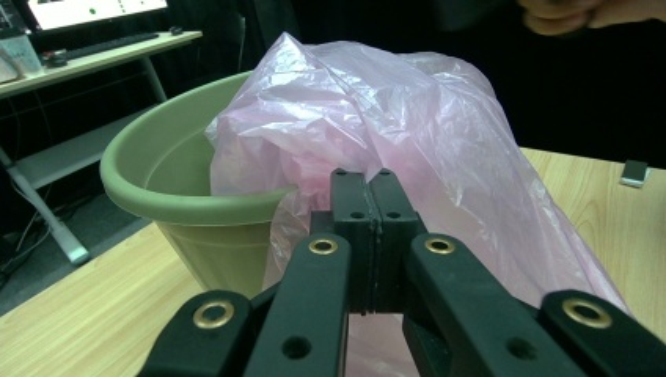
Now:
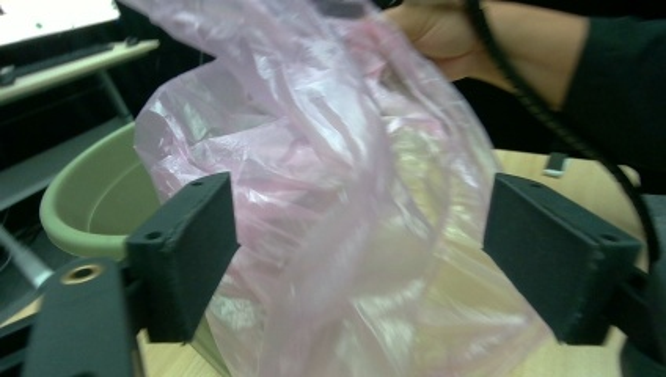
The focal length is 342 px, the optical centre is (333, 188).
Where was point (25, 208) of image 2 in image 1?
[66, 184]
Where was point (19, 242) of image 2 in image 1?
[57, 218]
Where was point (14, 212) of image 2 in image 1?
[55, 189]
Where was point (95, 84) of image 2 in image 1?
[138, 70]
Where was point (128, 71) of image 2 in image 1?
[169, 59]
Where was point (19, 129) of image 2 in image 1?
[66, 109]
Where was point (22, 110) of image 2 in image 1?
[71, 91]
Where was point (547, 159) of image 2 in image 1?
[622, 167]
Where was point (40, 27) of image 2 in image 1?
[93, 12]
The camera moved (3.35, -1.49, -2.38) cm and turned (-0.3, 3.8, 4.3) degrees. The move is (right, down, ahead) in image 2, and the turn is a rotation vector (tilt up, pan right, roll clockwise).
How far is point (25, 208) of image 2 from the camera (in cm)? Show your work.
Same point in image 1: (66, 184)
Lens distortion: small
With the camera's turn undone = (66, 184) rotated by (0.3, -3.8, -4.3) degrees = (28, 204)
Disparity in y = 204 - 208 = -4 px, too small to triangulate
Depth ≈ 169.9 cm
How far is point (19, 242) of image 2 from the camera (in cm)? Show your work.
Same point in image 1: (57, 218)
Lens distortion: small
With the camera's turn undone = (57, 218) rotated by (0.3, -3.8, -4.3) degrees = (21, 241)
Disparity in x = 21 - 19 = 2 px, too small to triangulate
Depth ≈ 157.5 cm
